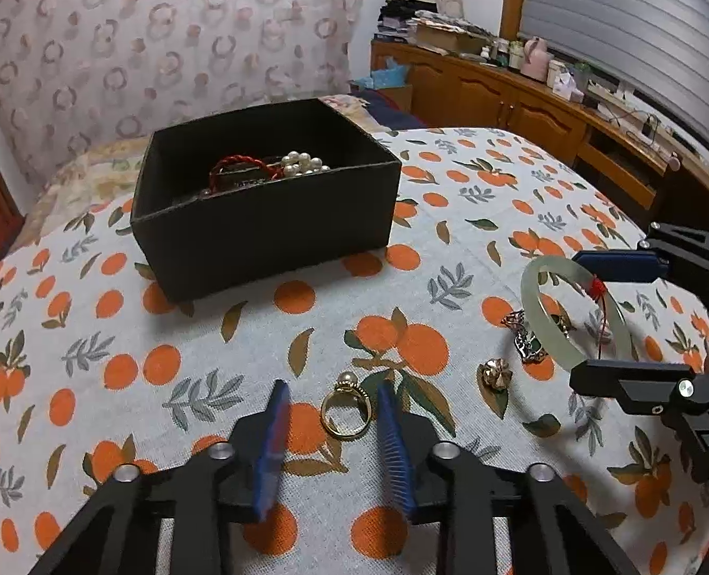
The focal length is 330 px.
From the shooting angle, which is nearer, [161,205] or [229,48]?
[161,205]

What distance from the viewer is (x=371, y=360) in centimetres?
14.1

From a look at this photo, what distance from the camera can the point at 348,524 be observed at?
0.094 metres

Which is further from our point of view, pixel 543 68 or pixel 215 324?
pixel 543 68

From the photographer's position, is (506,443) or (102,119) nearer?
(506,443)

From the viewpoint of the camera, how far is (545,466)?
65 mm

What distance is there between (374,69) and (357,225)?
2.278 m

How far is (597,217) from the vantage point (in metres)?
0.260

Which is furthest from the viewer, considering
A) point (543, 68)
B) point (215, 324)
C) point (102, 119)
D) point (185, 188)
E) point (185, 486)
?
point (102, 119)

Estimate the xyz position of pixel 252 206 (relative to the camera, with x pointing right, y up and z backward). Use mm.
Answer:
(-43, 36, -133)

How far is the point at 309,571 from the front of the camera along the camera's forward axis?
80 mm

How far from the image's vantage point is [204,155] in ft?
0.694

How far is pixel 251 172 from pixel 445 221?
0.132m

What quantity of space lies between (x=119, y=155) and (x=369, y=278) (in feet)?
4.023

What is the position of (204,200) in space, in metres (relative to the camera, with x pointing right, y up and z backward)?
(-0.061, 0.036, -0.120)

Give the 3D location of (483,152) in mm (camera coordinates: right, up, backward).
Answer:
(141, 148, -313)

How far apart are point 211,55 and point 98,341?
1.968 m

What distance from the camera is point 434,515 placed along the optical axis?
0.205 feet

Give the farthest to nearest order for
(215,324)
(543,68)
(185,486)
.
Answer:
(543,68)
(215,324)
(185,486)

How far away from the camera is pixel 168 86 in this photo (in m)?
1.368

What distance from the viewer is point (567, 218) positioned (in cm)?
24.6

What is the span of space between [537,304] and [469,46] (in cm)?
183.5

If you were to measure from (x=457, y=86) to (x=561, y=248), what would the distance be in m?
1.603
